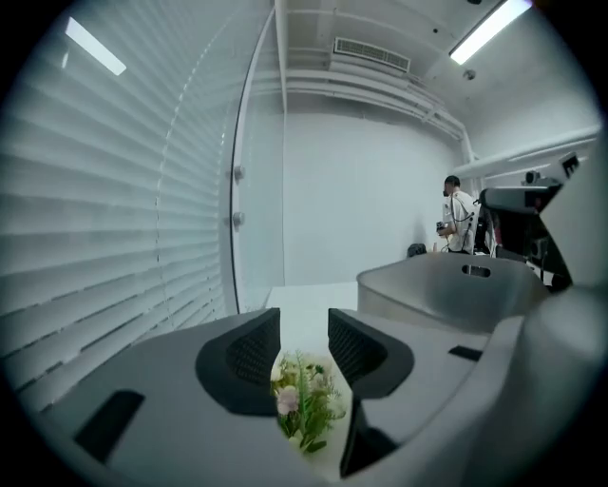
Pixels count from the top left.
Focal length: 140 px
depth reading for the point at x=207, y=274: 24 cm.
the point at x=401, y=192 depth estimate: 169 cm.
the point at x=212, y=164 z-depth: 23 cm.
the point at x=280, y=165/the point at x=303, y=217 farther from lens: The point at x=303, y=217.
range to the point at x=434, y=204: 174 cm.
